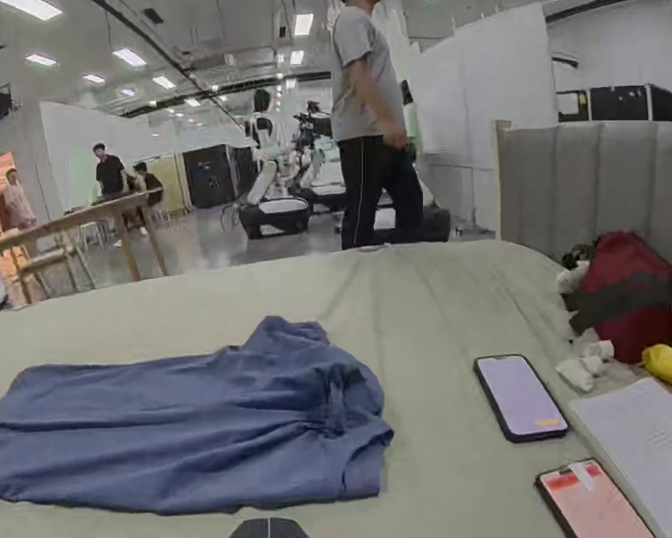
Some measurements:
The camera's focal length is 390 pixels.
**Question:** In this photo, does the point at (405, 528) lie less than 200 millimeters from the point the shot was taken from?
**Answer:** no

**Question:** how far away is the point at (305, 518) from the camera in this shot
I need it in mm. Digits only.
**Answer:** 283

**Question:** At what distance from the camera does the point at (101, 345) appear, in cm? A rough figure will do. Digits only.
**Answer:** 69

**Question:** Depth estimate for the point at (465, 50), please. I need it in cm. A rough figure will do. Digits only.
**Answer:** 289

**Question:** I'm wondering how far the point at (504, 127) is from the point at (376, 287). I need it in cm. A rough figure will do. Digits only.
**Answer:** 71

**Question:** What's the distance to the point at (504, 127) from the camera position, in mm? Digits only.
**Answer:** 1115

